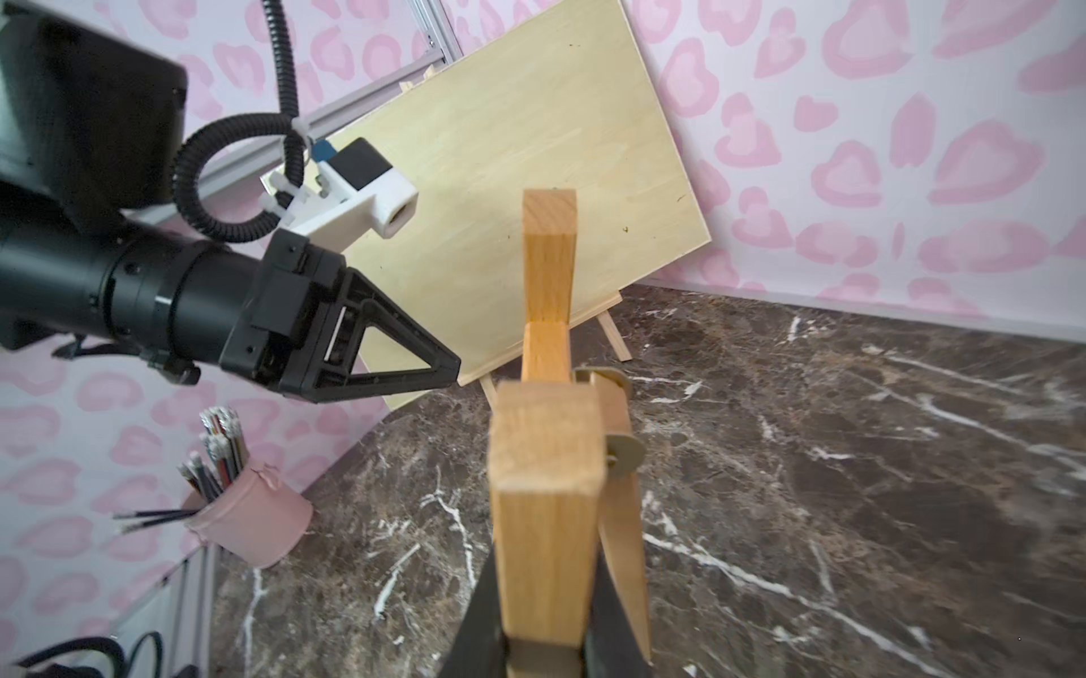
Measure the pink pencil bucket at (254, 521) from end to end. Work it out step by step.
Real size ≈ 11.3 cm
Edge pixels: (225, 490), (286, 553)
Apparent size = √((286 - 225)² + (553 - 490)²) = 88 px
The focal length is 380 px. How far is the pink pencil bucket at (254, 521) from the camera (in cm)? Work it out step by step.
Distance = focal length · real size / apparent size = 380 · 11.3 / 88 = 48.8 cm
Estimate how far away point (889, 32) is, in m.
0.301
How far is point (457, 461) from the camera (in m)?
0.489
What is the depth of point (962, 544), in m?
0.241
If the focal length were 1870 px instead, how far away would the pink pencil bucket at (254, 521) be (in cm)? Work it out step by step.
Distance = focal length · real size / apparent size = 1870 · 11.3 / 88 = 240.1 cm
